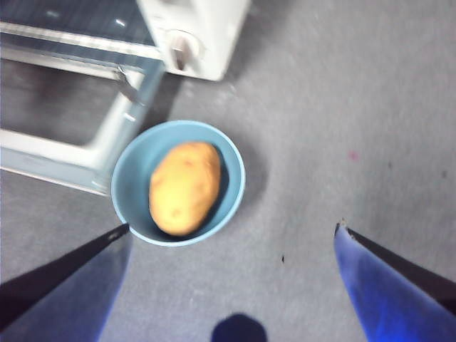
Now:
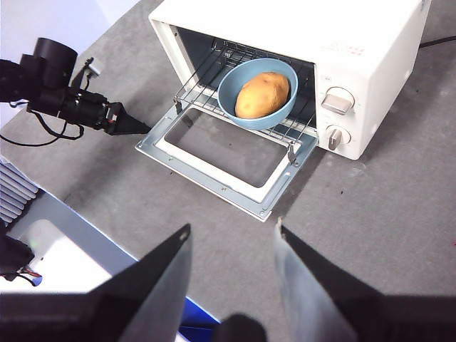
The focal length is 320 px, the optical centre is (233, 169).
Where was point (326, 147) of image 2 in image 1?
[177, 69]
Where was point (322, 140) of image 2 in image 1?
[168, 59]
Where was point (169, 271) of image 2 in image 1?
on the gripper
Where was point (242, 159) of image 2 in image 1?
[68, 113]
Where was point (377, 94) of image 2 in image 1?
out of view
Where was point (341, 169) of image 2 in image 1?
[206, 98]
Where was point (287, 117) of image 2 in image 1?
[109, 39]
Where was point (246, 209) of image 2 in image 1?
[77, 182]
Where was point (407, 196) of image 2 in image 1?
[289, 112]
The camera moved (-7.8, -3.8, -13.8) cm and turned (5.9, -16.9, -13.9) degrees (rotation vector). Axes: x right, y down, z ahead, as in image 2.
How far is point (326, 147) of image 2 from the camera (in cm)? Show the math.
Same point in image 1: (177, 69)
Lens distortion: small
Without the rotation = (177, 69) rotated by (-5.9, 16.9, 13.9) degrees = (293, 105)
Disparity in y = 105 - 147 = -42 px
Pixels from centre = 105 - 169 = -64 px
Depth = (focal length × move down - pixels from centre × move ahead) / disparity = (320 × (-3.8) - (-64) × (-13.8)) / (-42) = (-1216 - 883.2) / (-42) = -2099.2 / (-42) = 50.0 cm
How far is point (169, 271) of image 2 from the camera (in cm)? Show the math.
Same point in image 1: it moves with the camera, so can't triangulate
Estimated depth ≈ 9.4 cm
